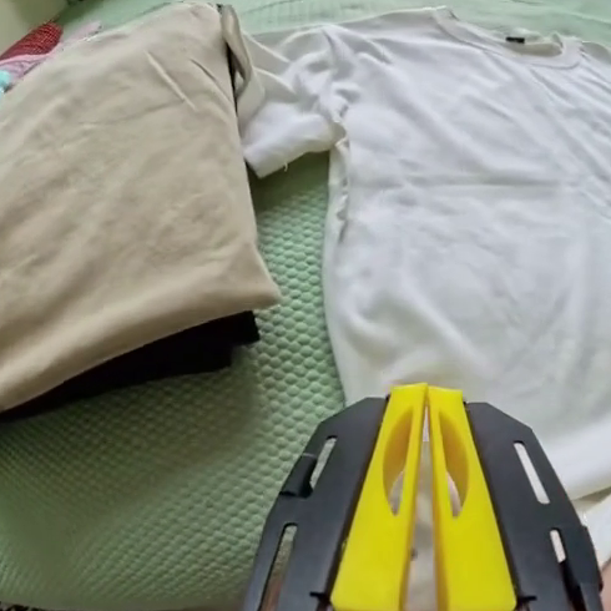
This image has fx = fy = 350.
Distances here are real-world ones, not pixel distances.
The Euclidean distance from the spot at (379, 171) to the spot at (231, 165) measures 4 inches.
In the real scene, the spot at (503, 160) and the spot at (296, 292) are separated by 7 inches, point to point.
The spot at (362, 177) and the spot at (245, 198) sit about 3 inches from each other.
